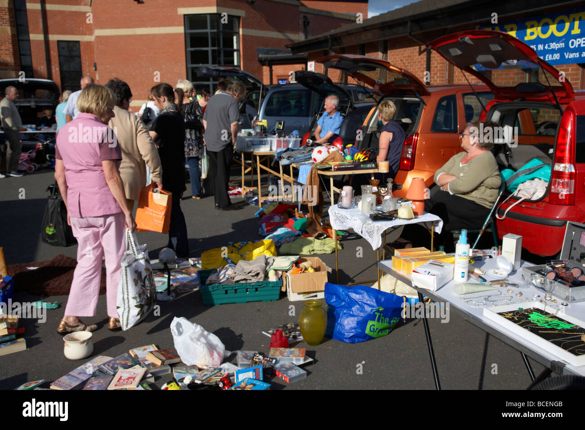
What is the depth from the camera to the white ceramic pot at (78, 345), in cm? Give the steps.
Edges: (63, 345), (93, 345)
True size across the line of sight ≈ 24.0 cm
Size in the image = 93 − 63 = 30 px
Focal length ≈ 480 px
Distance = focal length × true size / size in the image = 480 × 24.0 / 30 = 384.0 cm
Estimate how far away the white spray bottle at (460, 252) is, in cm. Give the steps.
Edges: (463, 229), (460, 282)
True size across the line of sight ≈ 34.5 cm
Size in the image = √((463 − 460)² + (282 − 229)²) = 53 px
Distance = focal length × true size / size in the image = 480 × 34.5 / 53 = 312.5 cm
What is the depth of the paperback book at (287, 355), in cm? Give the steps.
Edges: (268, 355), (305, 356)
True size across the line of sight ≈ 28.7 cm
Size in the image = √((305 − 268)² + (356 − 355)²) = 37 px
Distance = focal length × true size / size in the image = 480 × 28.7 / 37 = 372.3 cm
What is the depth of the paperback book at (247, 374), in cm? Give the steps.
Edges: (234, 375), (262, 372)
True size across the line of sight ≈ 20.3 cm
Size in the image = √((262 − 234)² + (375 − 372)²) = 28 px
Distance = focal length × true size / size in the image = 480 × 20.3 / 28 = 348.0 cm
